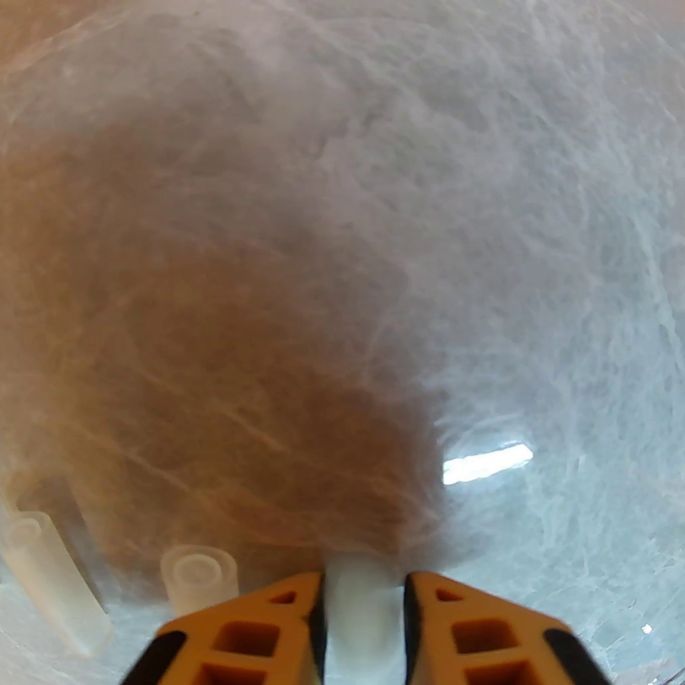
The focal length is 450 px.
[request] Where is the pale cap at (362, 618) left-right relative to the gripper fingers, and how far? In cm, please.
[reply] right by 0.7 cm
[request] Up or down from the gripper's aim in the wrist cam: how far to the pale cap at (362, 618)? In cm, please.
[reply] down by 1.8 cm
